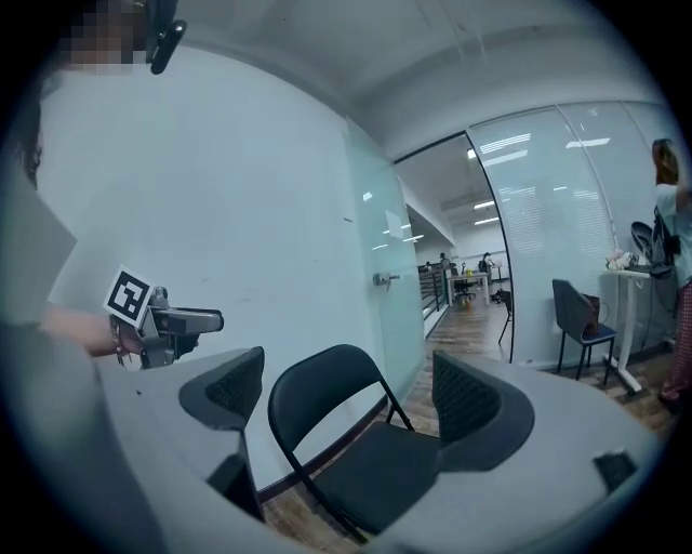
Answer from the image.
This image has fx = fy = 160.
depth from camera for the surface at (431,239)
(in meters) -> 4.12
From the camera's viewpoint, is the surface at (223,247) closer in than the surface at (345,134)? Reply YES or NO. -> YES.
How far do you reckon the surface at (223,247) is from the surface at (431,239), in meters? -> 4.61
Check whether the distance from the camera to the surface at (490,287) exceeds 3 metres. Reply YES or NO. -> YES.
